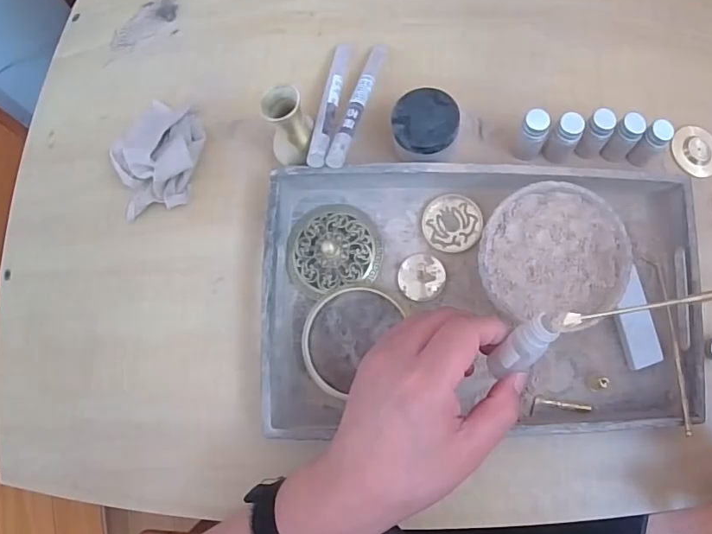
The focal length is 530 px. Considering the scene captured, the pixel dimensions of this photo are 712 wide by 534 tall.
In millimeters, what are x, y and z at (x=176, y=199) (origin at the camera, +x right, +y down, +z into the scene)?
(-147, -55, 407)

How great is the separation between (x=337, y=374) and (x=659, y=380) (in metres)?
0.234

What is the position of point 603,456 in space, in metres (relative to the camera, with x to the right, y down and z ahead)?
(0.175, 0.139, 0.338)

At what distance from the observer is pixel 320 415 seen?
0.363m

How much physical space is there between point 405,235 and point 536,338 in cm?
13.9

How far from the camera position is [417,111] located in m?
0.362

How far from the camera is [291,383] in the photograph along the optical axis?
37.2 cm

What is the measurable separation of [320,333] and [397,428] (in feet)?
0.418

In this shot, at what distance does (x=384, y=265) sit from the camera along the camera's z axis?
37.8 cm

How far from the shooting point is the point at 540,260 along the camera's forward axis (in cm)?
31.6

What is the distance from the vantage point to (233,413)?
1.255ft

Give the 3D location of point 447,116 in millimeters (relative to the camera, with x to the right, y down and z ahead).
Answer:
(60, -105, 358)

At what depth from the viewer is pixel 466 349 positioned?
0.267 m

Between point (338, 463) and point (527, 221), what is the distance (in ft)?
0.607

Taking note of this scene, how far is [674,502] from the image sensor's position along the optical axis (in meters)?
0.330

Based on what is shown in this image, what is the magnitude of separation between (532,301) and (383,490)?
14.8 centimetres

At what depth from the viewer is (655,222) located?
35.1cm

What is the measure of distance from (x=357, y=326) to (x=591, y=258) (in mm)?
162
